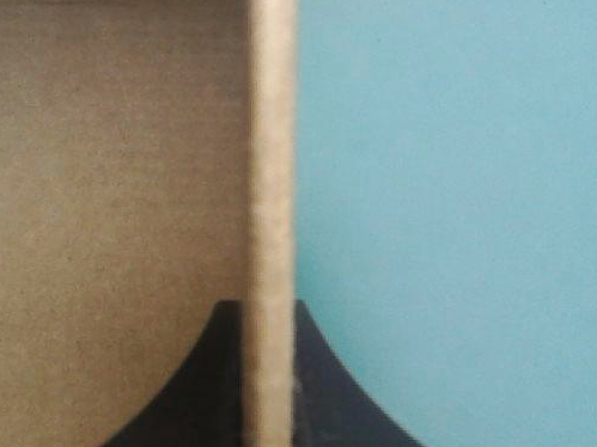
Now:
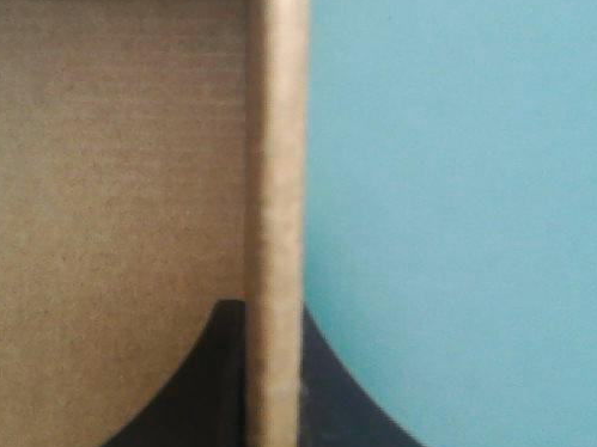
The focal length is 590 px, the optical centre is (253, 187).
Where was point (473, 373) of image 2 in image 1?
[462, 402]
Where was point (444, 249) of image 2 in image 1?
[433, 277]
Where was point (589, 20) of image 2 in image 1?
[576, 48]
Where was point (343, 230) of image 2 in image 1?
[333, 257]
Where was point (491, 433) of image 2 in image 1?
out of view
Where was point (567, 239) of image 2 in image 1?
[555, 268]
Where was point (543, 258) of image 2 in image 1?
[531, 287]
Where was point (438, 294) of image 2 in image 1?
[427, 323]
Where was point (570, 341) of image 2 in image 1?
[557, 370]
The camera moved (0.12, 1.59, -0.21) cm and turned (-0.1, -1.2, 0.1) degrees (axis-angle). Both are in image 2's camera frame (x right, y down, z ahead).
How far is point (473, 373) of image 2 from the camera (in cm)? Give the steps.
In image 1: (462, 402)
Lens distortion: small
With the camera's turn undone = (462, 402) rotated by (0.1, 1.2, -0.1) degrees = (476, 402)
Disparity in y = 402 - 373 = 29 px
Pixels from centre = 402 - 187 = 215 px
Depth = (focal length * move down - pixels from centre * move ahead) / disparity = (590 * 1.59 - 215 * (-0.21)) / 29 = (938.1 - (-45.15)) / 29 = 983.25 / 29 = 33.9 cm
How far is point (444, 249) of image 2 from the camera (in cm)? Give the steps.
In image 1: (433, 277)
Lens distortion: small
With the camera's turn undone = (433, 277) rotated by (0.1, 1.2, -0.1) degrees = (447, 276)
Disparity in y = 276 - 249 = 27 px
Pixels from centre = 276 - 187 = 89 px
Depth = (focal length * move down - pixels from centre * move ahead) / disparity = (590 * 1.59 - 89 * (-0.21)) / 27 = (938.1 - (-18.69)) / 27 = 956.79 / 27 = 35.4 cm
